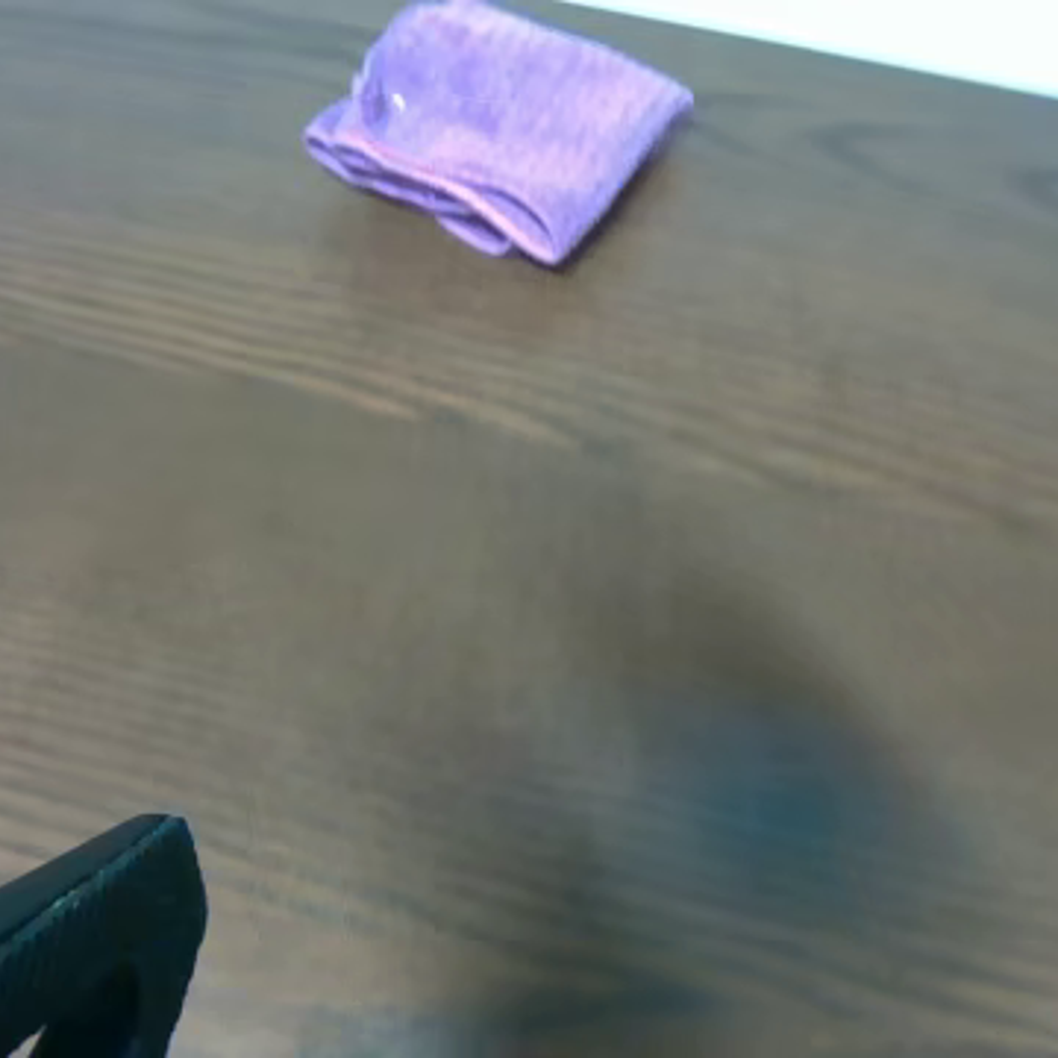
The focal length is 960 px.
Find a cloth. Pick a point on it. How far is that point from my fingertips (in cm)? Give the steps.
Where the fingertips would meet: pixel (621, 868), depth ≈ 9.5 cm
Cloth: pixel (501, 119), depth ≈ 41.8 cm
Forward = object depth - fingertip depth = 41.8 - 9.5 = 32.3 cm
Right of the fingertips ≈ -5.6 cm
Down from the fingertips ≈ -21.5 cm
Distance = √(forward² + right² + down²) = √(32.3² + (-5.6)² + (-21.5)²) = 39.2 cm
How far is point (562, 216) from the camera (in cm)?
39.5
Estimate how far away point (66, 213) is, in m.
0.40
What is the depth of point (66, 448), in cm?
32.6
